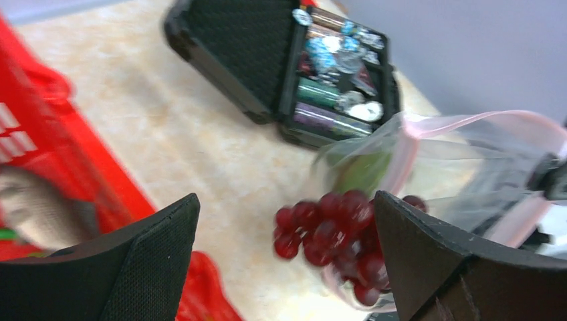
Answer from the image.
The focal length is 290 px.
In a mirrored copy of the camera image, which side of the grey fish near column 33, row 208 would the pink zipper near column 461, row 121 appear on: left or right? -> Left
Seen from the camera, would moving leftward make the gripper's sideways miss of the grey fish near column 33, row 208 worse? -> No
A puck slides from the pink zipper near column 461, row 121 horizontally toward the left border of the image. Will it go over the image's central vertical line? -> Yes
